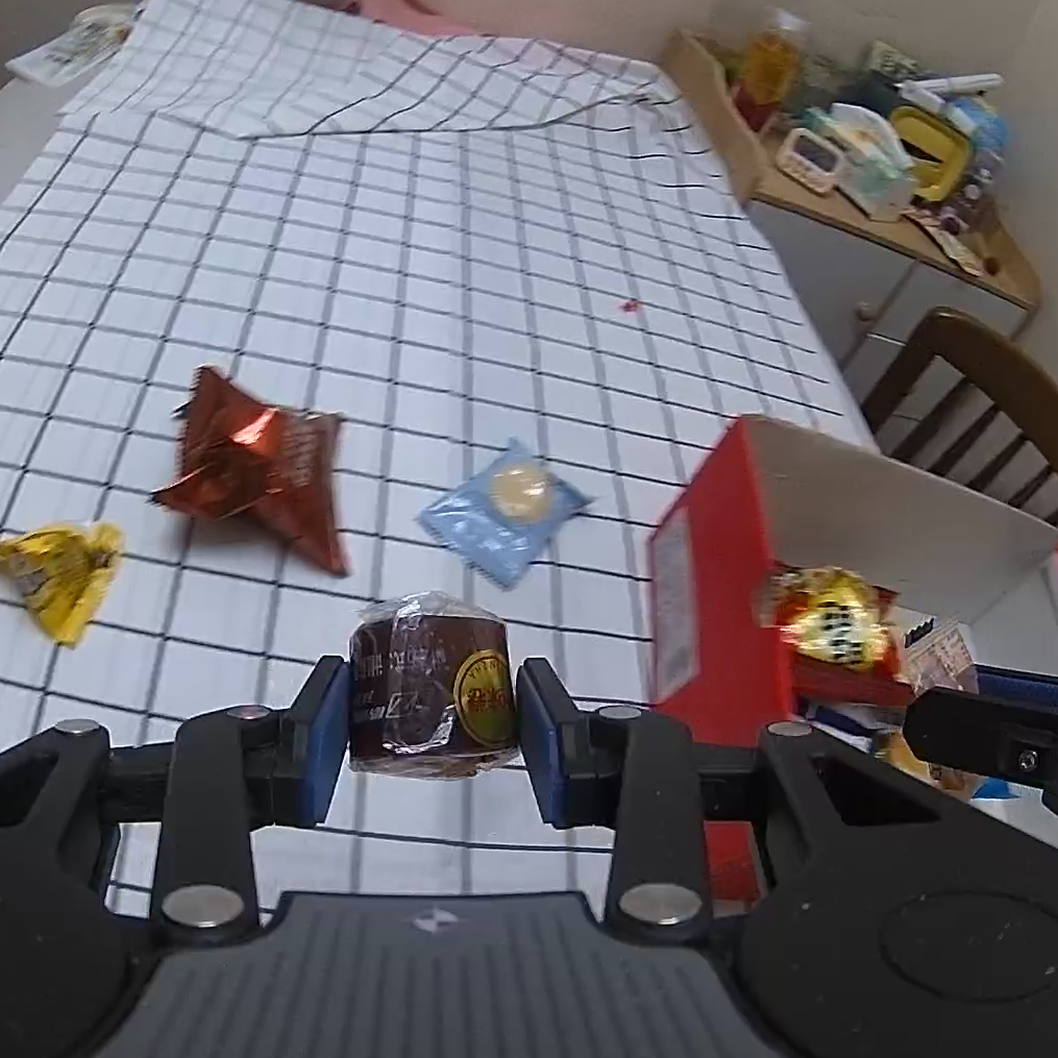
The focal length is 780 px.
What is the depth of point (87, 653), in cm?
32.1
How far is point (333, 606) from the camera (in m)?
0.371
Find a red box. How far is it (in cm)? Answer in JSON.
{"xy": [808, 512], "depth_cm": 40.9}
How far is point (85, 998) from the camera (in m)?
0.045
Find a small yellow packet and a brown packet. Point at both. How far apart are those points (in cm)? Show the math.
Small yellow packet: at (62, 568), depth ≈ 31.5 cm
Brown packet: at (432, 709), depth ≈ 13.5 cm
Difference in the image plane ≈ 16.3 cm
Depth difference = 31.5 - 13.5 = 18.0 cm
Total distance = √(difference in the image plane² + depth difference²) = √(16.3² + 18.0²) = 24.3 cm
